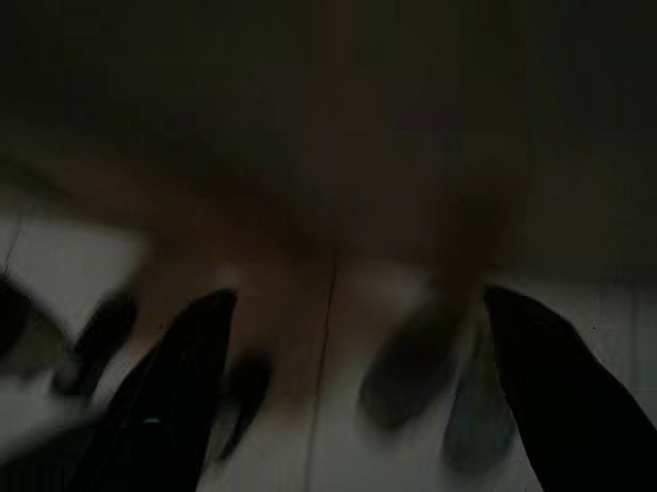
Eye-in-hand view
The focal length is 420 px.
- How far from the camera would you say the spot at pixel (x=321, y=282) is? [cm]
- 69.2 cm
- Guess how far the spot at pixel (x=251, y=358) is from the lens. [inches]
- 26.2 in
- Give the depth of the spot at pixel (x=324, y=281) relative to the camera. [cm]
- 69.3 cm
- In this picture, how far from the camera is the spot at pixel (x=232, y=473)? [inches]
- 24.9 in
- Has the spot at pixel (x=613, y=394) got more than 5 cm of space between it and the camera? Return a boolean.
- true
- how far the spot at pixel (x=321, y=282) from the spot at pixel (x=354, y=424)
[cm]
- 22.7 cm
